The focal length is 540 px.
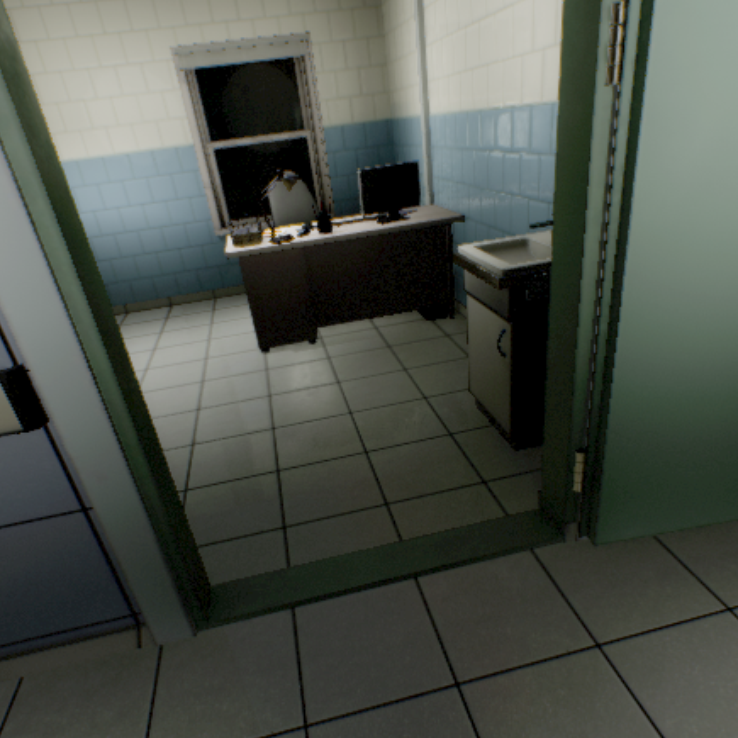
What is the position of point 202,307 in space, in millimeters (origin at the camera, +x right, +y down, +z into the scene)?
(-1862, -654, 6210)

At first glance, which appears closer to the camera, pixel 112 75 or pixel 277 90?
pixel 112 75

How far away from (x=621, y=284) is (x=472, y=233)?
2832 millimetres

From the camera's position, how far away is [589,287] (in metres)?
1.80

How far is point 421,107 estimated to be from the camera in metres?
4.98

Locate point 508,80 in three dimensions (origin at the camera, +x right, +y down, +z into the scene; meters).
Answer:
(0.84, -1.72, 3.46)

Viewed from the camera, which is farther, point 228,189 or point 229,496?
point 228,189

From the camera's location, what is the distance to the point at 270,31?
18.7 ft

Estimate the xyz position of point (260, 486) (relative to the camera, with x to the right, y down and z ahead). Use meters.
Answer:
(-0.58, 0.63, 2.85)

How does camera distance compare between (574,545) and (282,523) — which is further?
(282,523)

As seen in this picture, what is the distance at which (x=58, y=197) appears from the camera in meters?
1.47

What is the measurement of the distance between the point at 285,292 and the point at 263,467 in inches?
73.3

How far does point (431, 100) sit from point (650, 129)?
12.1 ft

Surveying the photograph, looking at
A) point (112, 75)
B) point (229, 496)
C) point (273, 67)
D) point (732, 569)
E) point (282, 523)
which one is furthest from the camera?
point (273, 67)

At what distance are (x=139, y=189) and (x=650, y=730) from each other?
246 inches

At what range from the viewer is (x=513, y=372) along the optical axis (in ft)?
8.74

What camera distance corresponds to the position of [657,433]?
76.6 inches

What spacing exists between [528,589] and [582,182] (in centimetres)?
144

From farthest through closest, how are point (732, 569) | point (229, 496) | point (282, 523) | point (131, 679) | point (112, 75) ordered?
1. point (112, 75)
2. point (229, 496)
3. point (282, 523)
4. point (732, 569)
5. point (131, 679)

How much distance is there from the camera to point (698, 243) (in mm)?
1686

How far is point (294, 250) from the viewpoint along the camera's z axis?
172 inches

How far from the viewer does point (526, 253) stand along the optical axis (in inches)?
117

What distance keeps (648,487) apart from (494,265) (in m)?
1.17
